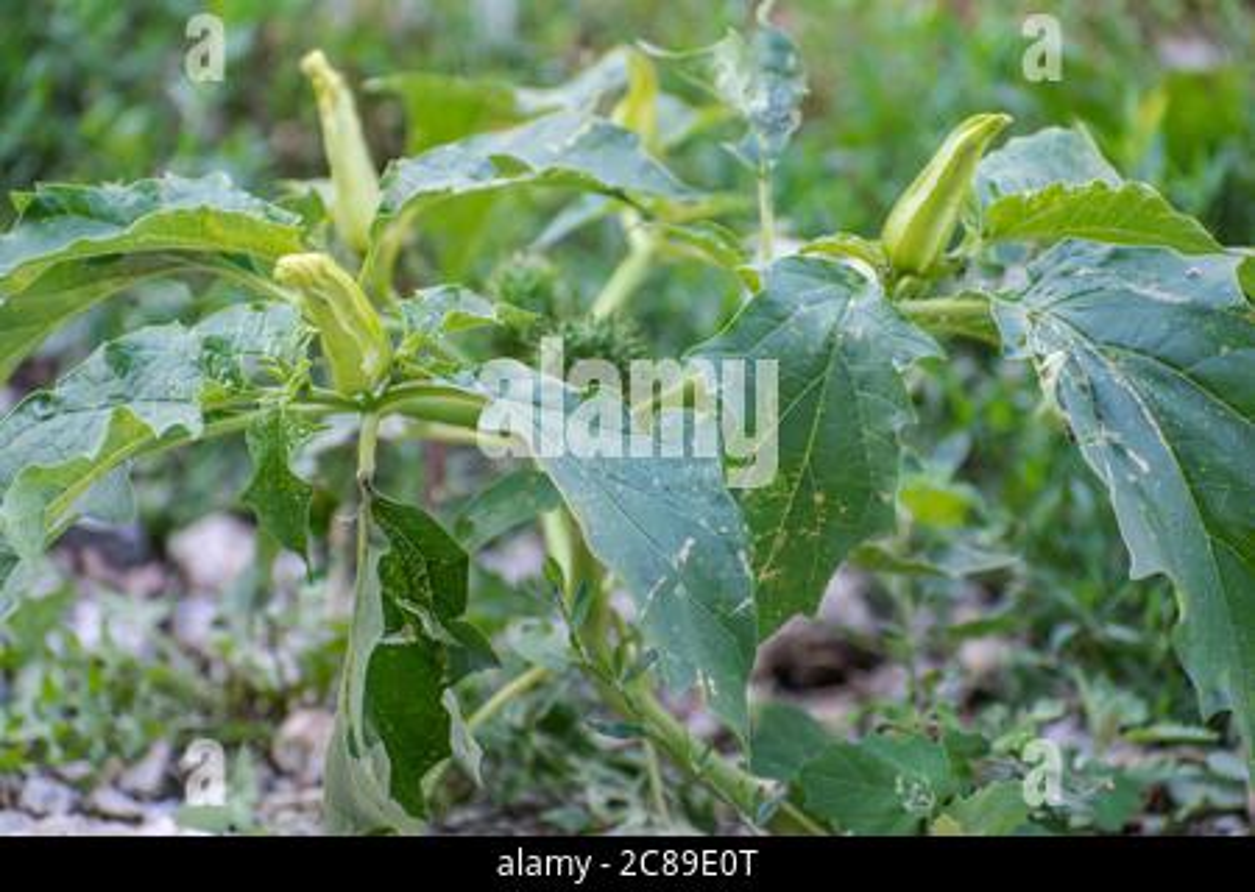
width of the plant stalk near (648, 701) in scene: 11 mm
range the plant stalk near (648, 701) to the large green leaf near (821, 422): 131 mm
